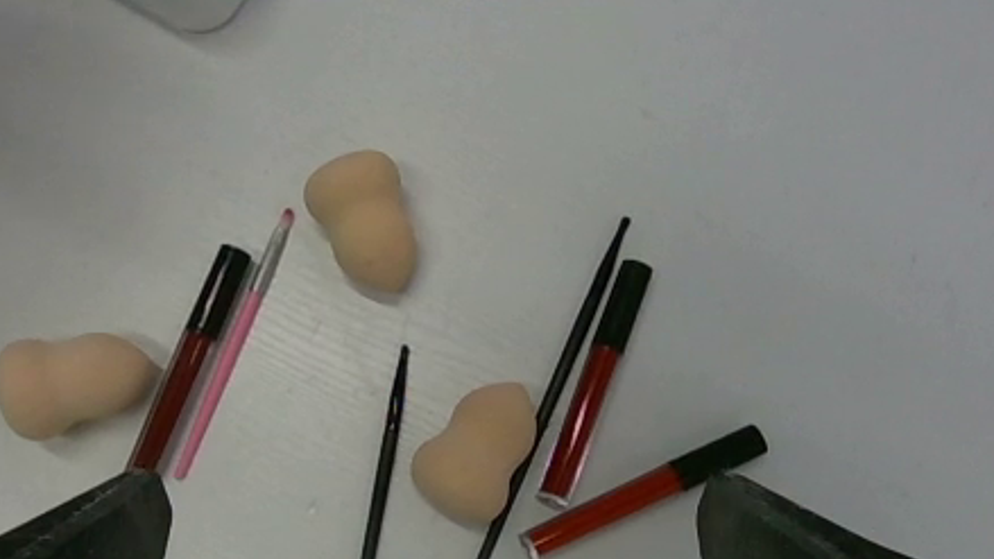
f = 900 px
If the red pencil located at (198, 354) got shoved away from the black pencil located at (370, 551), would it move to the right from the camera's view?
[A] yes [B] no

B

If we want the black pencil located at (370, 551) and the red pencil located at (198, 354) less likely to touch, which way should the black pencil located at (370, 551) be nudged sideways in the picture, right or left?
[A] right [B] left

A

